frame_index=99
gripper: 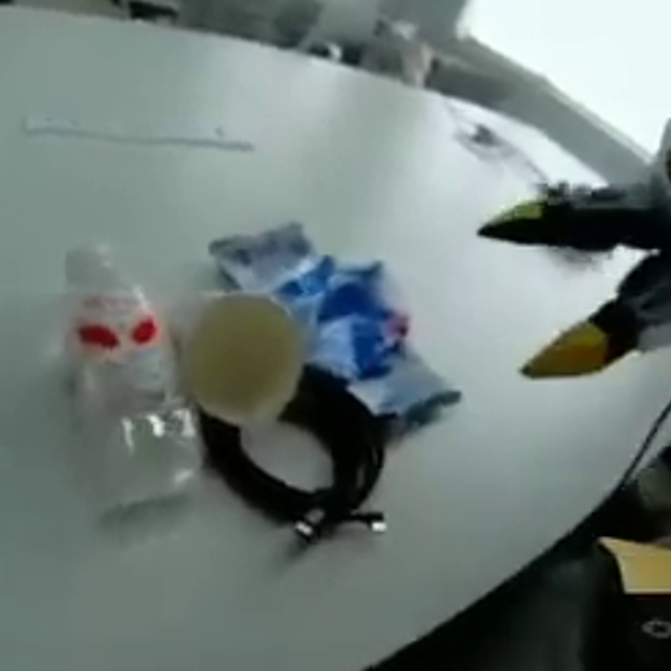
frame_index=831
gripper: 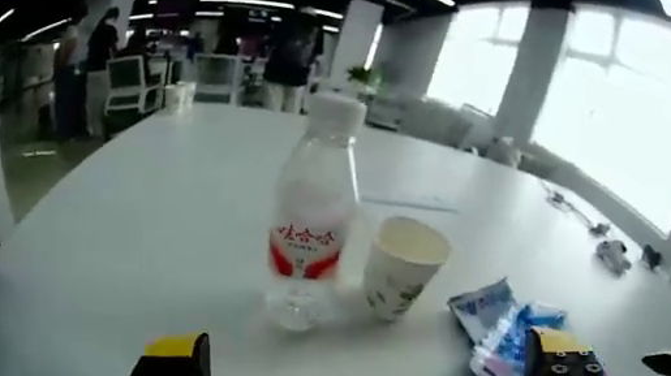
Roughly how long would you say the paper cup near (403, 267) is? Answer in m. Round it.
I make the paper cup near (403, 267) about 0.09 metres.
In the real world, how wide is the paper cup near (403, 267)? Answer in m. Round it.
About 0.05 metres, judging by the image.
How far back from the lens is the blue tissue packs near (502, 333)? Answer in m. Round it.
Around 0.23 metres.
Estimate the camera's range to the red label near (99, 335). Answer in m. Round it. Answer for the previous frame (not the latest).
About 0.30 metres from the camera.
